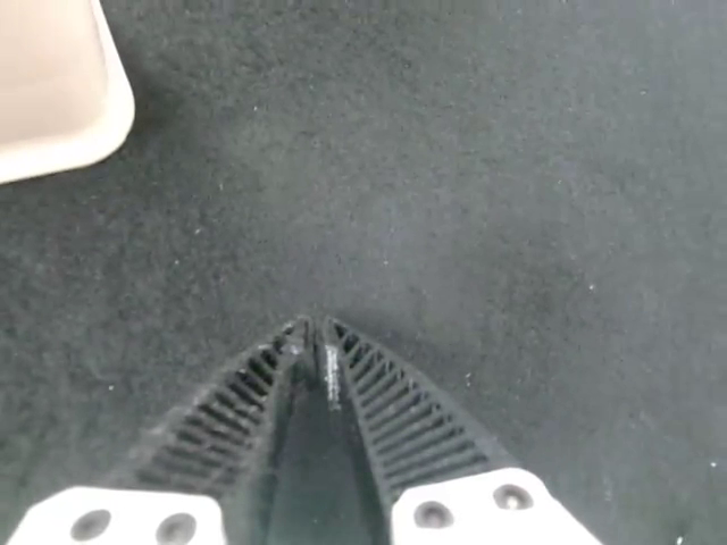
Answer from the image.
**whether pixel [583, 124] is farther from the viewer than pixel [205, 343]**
Yep.

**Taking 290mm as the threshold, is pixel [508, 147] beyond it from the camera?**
Nope.

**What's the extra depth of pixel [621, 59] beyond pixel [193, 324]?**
75mm.

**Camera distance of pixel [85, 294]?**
132mm.

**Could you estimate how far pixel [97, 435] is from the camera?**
124mm.

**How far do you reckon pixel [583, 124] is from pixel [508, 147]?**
37mm.

